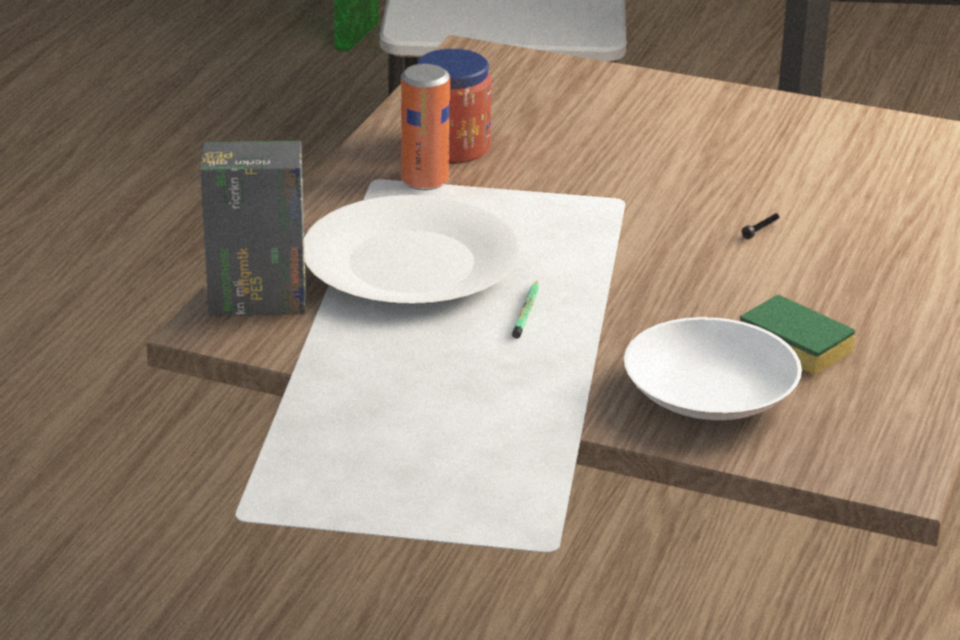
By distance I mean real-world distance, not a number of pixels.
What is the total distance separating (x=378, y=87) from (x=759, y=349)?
8.984 feet

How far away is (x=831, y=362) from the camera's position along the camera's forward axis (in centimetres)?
214.7

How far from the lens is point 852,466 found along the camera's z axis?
200.5cm

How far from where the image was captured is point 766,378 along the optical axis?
2114 mm

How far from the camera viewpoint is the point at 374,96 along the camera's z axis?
4.74 metres

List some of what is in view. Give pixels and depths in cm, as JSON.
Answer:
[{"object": "bolt", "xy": [751, 230], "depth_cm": 235.8}, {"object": "bowl", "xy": [712, 367], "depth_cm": 213.8}]

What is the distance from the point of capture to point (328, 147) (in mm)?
4528

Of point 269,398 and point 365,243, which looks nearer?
point 365,243

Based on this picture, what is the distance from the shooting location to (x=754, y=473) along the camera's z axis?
199.3cm

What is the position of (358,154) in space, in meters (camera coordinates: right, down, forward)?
(-0.140, -0.191, 2.526)

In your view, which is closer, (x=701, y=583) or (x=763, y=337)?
(x=763, y=337)

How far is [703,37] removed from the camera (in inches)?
198.13

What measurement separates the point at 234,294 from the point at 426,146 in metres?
0.33

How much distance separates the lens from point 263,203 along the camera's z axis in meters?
2.15

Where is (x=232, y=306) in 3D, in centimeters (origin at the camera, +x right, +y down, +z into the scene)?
(-25.0, -1.4, 221.0)

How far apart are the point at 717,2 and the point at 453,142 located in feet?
9.31

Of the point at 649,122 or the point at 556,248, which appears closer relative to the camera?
the point at 556,248

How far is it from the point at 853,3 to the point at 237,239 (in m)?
3.32
